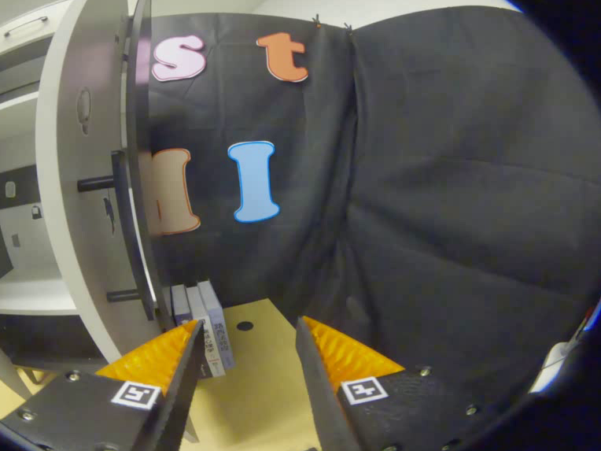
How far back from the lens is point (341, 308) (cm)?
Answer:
107.0 cm
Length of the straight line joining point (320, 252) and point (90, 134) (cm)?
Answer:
88.0 cm
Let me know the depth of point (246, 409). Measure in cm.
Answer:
39.4 cm
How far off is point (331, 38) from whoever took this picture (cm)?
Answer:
74.7 cm
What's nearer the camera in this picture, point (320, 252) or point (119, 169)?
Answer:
point (119, 169)
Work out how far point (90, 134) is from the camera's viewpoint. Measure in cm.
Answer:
13.0 cm
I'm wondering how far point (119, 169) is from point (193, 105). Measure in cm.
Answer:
69.1 cm
